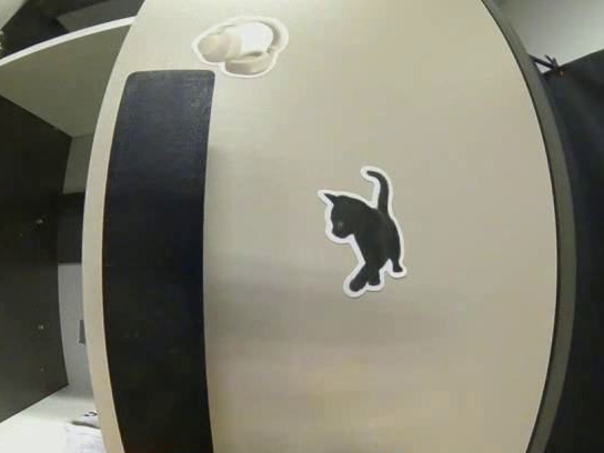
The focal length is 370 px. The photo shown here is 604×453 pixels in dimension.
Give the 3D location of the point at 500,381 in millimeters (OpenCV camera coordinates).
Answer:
(111, 89, 155)

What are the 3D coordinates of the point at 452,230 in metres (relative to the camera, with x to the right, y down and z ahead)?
(0.073, -0.001, 0.162)

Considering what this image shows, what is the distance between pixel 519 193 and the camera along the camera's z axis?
0.574 feet

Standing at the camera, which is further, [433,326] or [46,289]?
[46,289]

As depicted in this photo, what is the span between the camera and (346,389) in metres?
0.141

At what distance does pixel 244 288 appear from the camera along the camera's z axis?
0.142 metres

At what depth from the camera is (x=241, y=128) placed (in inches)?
6.04

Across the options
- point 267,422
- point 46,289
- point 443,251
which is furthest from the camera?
point 46,289

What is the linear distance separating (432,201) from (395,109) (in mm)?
56

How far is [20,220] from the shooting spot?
0.367m

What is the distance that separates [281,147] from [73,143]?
506 mm

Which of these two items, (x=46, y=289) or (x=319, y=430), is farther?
(x=46, y=289)

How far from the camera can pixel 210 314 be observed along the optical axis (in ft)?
0.451

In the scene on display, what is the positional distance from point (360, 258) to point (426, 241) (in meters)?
0.035

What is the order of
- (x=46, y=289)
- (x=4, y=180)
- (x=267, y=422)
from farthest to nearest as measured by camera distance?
(x=46, y=289) → (x=4, y=180) → (x=267, y=422)

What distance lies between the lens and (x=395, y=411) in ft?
0.468

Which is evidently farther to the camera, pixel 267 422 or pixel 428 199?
pixel 428 199

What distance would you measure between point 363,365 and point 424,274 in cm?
5.5

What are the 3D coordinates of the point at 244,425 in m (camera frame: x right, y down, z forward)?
(-0.025, 0.098, 0.130)

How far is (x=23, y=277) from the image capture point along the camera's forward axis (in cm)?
36.6

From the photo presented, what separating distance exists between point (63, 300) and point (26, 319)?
0.286 feet

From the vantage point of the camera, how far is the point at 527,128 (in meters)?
0.187
